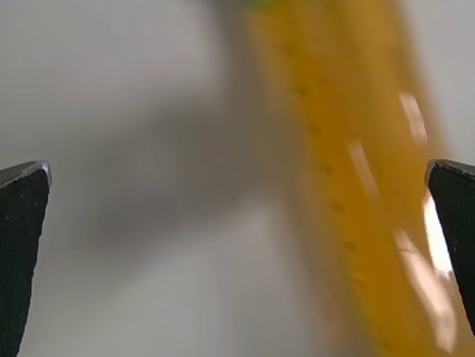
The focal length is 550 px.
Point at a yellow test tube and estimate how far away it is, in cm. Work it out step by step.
Pixel: (332, 41)
Edges: (306, 172), (443, 145)
Apparent size = √((443 − 306)² + (172 − 145)²) = 140 px
Actual size ≈ 3.3 cm
Depth = focal length × actual size ÷ apparent size = 550 × 3.3 ÷ 140 = 13.0 cm
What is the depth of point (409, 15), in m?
0.131
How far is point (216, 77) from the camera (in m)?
0.128
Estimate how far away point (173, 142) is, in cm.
12.7
